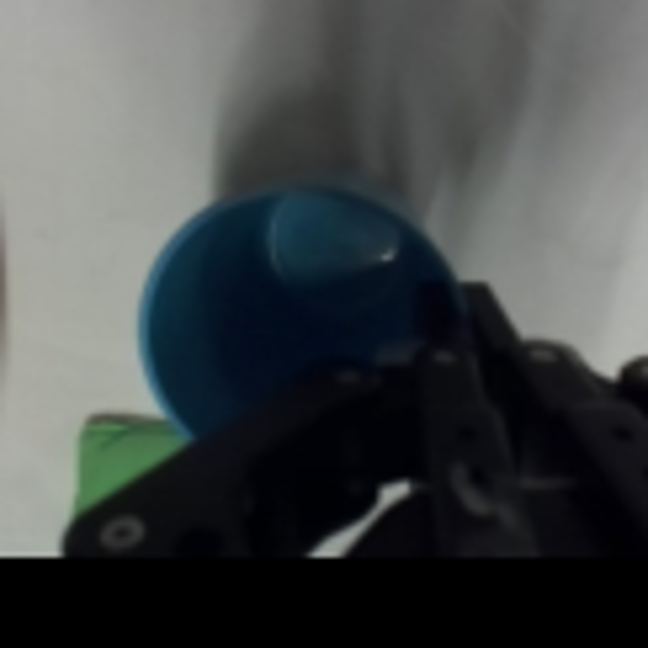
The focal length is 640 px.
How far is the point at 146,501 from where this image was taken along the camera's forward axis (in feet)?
0.299

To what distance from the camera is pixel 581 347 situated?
0.258 m

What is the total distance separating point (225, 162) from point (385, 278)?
0.068 meters

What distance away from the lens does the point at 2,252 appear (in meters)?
0.228

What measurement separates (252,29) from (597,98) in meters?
0.120

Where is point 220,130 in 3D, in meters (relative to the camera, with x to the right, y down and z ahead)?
(-0.035, -0.065, 0.211)

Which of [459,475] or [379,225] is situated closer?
[459,475]

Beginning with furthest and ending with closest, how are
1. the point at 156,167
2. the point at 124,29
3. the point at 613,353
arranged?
the point at 613,353
the point at 156,167
the point at 124,29

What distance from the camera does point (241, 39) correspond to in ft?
0.647

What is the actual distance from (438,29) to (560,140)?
5.9cm

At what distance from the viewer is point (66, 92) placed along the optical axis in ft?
0.666

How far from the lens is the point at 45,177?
21.6 cm

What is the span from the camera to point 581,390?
0.107m

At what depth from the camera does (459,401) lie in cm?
10.0

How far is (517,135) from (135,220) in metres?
0.137

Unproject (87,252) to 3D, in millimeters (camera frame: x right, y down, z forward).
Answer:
(-84, -26, 229)

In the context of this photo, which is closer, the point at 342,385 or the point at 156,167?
the point at 342,385

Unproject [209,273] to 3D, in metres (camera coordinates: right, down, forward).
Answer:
(-0.033, -0.015, 0.187)

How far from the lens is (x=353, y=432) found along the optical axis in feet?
0.372

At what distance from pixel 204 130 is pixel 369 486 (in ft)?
0.457

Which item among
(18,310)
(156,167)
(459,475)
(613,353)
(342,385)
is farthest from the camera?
(613,353)

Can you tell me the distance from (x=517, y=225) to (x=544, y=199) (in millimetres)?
13

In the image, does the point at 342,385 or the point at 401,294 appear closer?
the point at 342,385
